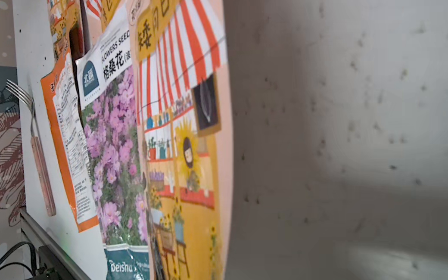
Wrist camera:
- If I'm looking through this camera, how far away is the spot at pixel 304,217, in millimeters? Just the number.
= 108
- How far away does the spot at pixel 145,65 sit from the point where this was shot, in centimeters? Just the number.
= 15.1
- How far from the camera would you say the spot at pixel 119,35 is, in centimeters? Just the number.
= 18.8
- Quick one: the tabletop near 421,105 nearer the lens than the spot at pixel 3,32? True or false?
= true
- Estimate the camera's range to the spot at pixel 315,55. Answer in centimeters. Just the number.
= 10.0
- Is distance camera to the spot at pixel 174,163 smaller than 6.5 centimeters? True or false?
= false
